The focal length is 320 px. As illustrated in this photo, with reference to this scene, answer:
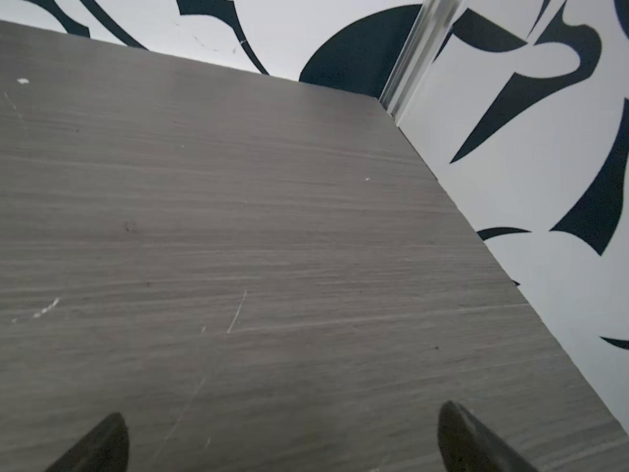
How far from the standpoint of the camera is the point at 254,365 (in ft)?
0.578

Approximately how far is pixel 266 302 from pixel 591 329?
0.304 metres

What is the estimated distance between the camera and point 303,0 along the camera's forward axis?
16.18 inches

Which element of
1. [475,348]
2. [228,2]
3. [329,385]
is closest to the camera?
[329,385]

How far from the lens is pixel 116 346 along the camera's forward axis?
0.153 meters

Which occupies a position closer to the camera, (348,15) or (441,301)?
(441,301)

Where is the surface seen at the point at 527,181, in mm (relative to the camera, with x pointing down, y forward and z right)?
(-55, 359, 226)

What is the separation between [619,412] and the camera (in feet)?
0.968

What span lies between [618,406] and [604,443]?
0.285ft

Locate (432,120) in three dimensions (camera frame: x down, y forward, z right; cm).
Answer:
(-15.5, 46.6, 16.6)

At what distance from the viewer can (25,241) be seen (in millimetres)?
169

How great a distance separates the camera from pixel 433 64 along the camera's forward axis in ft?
1.501

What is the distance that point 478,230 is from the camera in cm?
40.6

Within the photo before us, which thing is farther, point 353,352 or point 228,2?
point 228,2

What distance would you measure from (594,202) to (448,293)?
165mm

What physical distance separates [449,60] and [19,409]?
1.702 feet

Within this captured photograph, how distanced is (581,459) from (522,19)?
0.382 meters

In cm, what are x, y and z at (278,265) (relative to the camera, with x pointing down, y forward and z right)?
(2.0, 22.7, -2.7)

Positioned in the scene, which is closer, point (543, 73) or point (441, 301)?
point (441, 301)

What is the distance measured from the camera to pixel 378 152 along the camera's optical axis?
0.392m

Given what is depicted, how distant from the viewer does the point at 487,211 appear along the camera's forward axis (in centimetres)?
39.7

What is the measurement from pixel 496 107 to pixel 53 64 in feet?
1.570

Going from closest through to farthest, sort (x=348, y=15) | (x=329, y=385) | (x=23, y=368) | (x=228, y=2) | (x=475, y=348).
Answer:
1. (x=23, y=368)
2. (x=329, y=385)
3. (x=475, y=348)
4. (x=228, y=2)
5. (x=348, y=15)
